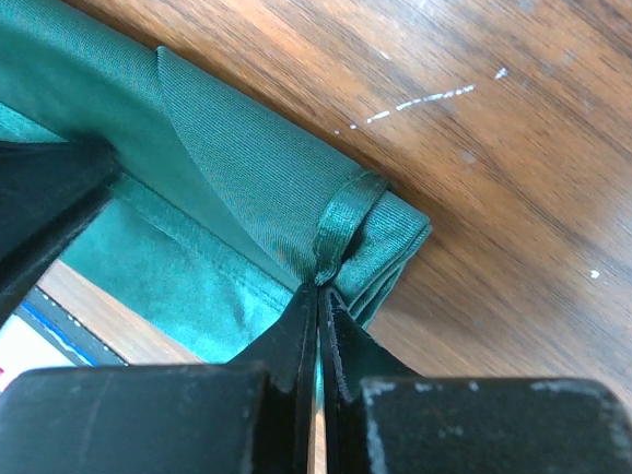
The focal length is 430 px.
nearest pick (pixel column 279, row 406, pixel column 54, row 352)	pixel column 279, row 406
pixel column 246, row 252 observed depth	16 centimetres
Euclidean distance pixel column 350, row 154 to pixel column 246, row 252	6 centimetres
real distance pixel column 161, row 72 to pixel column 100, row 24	3 centimetres
